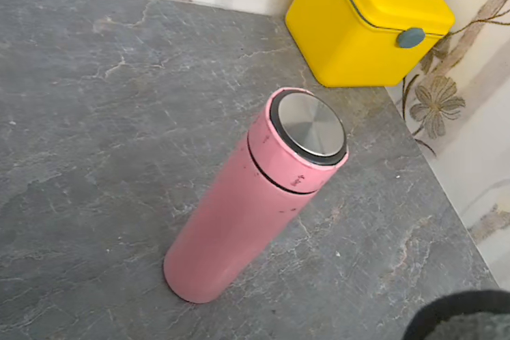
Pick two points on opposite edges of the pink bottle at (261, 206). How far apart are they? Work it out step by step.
Real size: about 5.9 cm
Endpoints: (217, 175), (287, 224)
Size in pixels = sqrt((287 - 217)^2 + (224 - 175)^2) = 85 px
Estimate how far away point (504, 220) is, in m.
0.764
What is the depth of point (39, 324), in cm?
35.4
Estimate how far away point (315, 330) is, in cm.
48.4
